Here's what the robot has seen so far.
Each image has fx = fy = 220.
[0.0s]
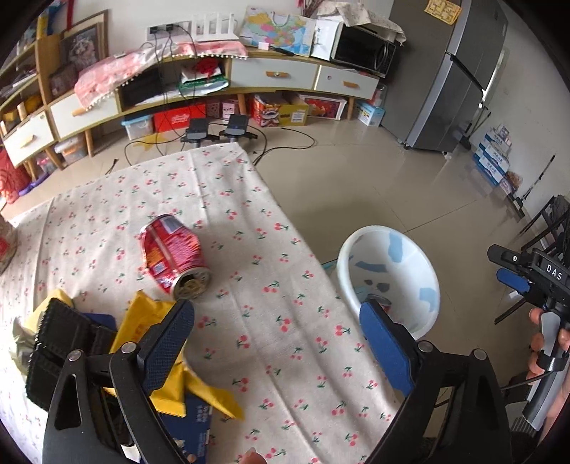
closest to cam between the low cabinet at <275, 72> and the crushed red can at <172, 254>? The crushed red can is closer to the camera.
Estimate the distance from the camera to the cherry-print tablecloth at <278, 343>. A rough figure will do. 20cm.
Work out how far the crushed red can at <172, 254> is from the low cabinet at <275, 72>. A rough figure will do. ~111cm
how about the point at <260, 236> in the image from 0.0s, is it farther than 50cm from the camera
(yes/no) no
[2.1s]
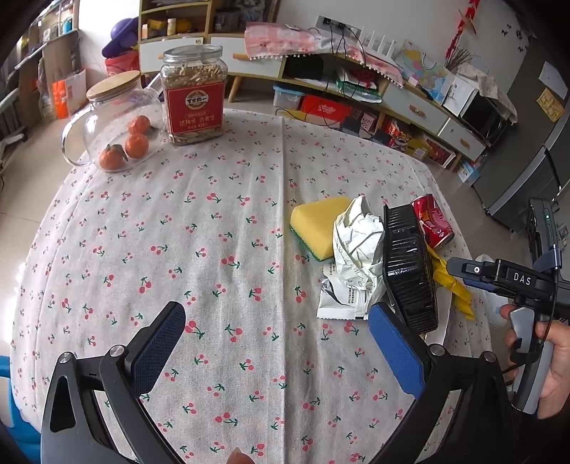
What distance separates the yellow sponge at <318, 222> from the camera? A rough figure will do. I'd estimate 22cm.
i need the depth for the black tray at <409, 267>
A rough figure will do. Maybe 14cm.
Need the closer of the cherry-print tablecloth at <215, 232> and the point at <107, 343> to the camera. It looks like the point at <107, 343> is nearer.
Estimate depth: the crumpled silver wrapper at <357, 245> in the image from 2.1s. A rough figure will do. 17cm or so.
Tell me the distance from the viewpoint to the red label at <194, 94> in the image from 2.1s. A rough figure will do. About 23cm from the camera.
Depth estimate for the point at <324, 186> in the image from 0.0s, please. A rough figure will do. Roughly 87cm from the viewpoint.
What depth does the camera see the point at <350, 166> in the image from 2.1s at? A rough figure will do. The camera is 35cm from the point at <350, 166> in the image from 2.1s.
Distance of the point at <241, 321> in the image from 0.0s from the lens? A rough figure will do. Close to 21cm.
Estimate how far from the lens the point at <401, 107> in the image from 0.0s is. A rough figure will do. About 120cm from the camera.
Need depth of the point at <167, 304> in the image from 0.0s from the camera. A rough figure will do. Approximately 19cm.
